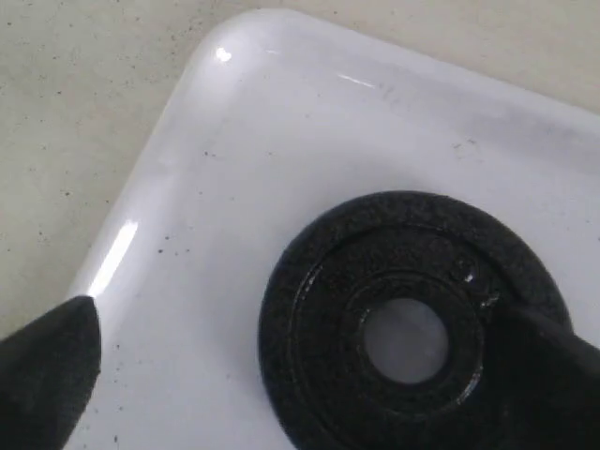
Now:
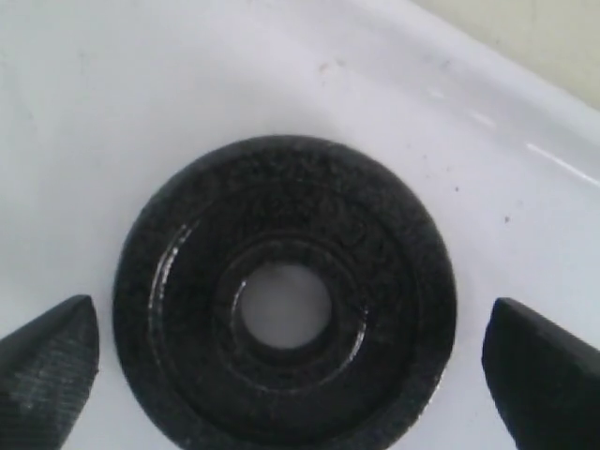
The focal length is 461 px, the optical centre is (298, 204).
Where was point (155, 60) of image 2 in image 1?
[322, 146]
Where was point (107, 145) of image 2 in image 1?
[285, 212]
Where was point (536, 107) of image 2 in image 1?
out of view
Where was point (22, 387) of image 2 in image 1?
on the gripper
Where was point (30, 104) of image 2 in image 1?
[230, 186]
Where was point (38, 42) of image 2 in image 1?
[238, 142]
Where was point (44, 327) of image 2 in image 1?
on the gripper
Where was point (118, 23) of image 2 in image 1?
[295, 123]
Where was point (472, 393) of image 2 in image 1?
out of view
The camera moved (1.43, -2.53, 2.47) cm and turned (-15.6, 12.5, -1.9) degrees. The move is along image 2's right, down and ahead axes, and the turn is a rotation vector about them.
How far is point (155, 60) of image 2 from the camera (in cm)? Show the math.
Same point in image 1: (322, 146)
Lens distortion: small
Without the rotation = (322, 146) rotated by (15.6, -12.5, 1.9) degrees = (222, 8)
Parallax in x = 222 - 155 = 67 px
Pixels from centre = 222 - 298 = -76 px
Depth = (focal length · move right - pixels from centre · move ahead) / parallax = (461 · 1.43 - (-76) · 2.47) / 67 = (659.23 - (-187.72)) / 67 = 846.95 / 67 = 12.6 cm
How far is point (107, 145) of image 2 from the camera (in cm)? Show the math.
Same point in image 1: (285, 212)
Lens distortion: small
Without the rotation = (285, 212) rotated by (15.6, -12.5, 1.9) degrees = (181, 79)
Parallax in x = 181 - 107 = 74 px
Pixels from centre = 181 - 298 = -117 px
Depth = (focal length · move right - pixels from centre · move ahead) / parallax = (461 · 1.43 - (-117) · 2.47) / 74 = (659.23 - (-288.99)) / 74 = 948.22 / 74 = 12.8 cm
